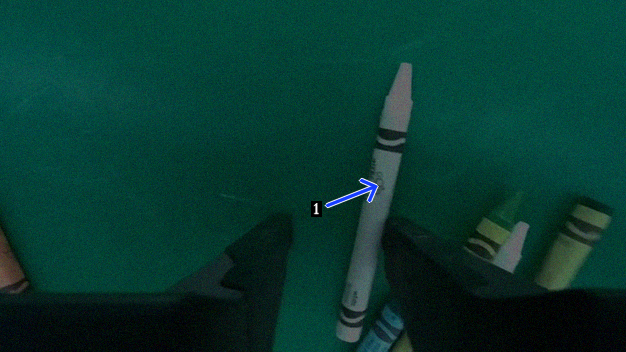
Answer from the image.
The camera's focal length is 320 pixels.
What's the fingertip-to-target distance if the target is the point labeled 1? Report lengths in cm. 1.9
